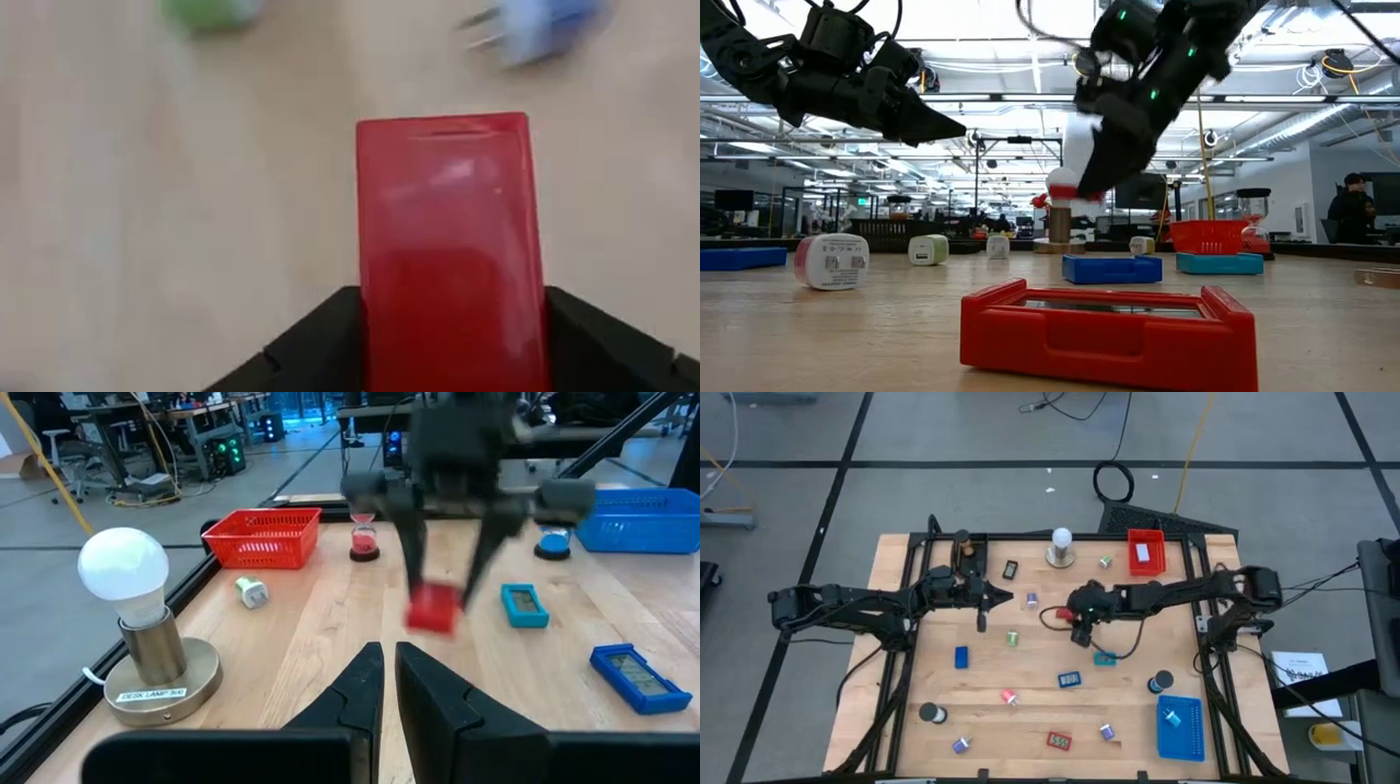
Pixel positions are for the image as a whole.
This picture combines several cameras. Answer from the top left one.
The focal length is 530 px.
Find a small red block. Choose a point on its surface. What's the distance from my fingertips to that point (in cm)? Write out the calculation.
Where the fingertips would meet: at (449, 308), depth ≈ 10.9 cm
Small red block: at (455, 280), depth ≈ 9.9 cm
Ahead = object depth - fingertip depth = 9.9 - 10.9 = -1.0 cm
Right of the fingertips ≈ 0.0 cm
Down from the fingertips ≈ -0.7 cm
Total distance = √(ahead² + right² + down²) = √((-1.0)² + 0.0² + (-0.7)²) = 1.2 cm
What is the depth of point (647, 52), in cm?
21.9
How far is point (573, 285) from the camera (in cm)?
18.9
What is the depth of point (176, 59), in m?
0.221
